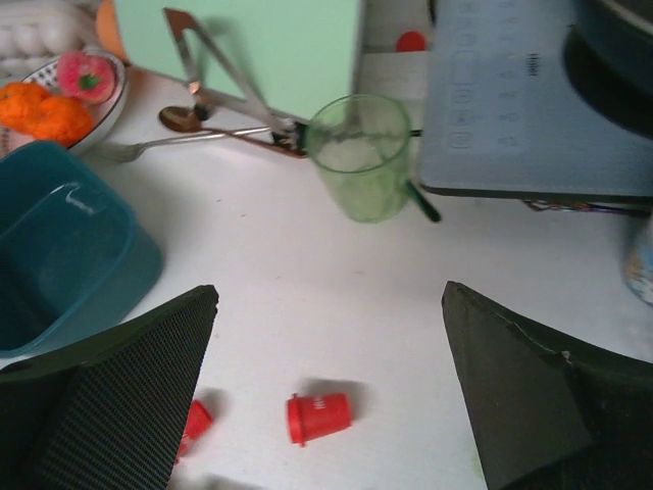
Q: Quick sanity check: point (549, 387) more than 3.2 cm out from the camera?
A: Yes
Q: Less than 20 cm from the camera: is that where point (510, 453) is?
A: Yes
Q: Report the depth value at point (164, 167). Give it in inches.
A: About 18.4 in.
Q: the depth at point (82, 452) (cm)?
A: About 7.3 cm.
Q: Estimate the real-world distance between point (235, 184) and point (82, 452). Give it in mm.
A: 377 mm or so.
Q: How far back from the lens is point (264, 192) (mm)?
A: Roughly 416 mm from the viewpoint.
